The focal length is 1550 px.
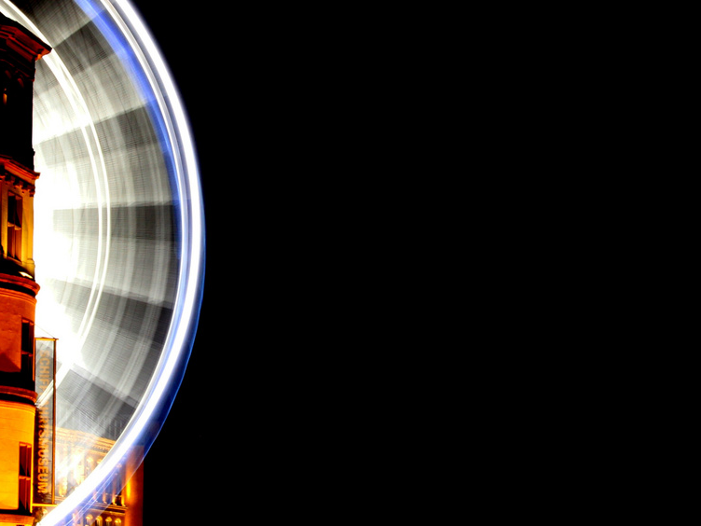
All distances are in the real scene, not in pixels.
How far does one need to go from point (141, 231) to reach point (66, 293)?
4.77 m

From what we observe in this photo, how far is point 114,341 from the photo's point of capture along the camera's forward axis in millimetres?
58232

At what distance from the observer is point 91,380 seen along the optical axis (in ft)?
191

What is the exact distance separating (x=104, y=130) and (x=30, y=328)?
8428 millimetres

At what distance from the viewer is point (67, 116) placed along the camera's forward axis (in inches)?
2419

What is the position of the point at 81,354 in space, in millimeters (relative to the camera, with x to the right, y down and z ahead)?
(-10240, 3510, 58806)

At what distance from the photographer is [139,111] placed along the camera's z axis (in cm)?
5791

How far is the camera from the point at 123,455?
158 feet

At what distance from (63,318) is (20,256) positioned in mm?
4523

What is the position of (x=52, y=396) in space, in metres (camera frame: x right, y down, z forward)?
(-11.48, 5.18, 59.51)

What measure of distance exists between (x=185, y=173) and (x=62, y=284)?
1132 cm

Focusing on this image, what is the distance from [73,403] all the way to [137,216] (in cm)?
833

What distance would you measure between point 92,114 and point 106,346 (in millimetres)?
9192

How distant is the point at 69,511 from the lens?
159ft

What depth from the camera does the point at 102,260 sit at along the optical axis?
197 ft

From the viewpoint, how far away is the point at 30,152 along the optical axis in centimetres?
5765

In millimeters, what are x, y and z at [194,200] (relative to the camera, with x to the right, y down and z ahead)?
(-5314, -2109, 52714)

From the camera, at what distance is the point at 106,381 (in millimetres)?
57601
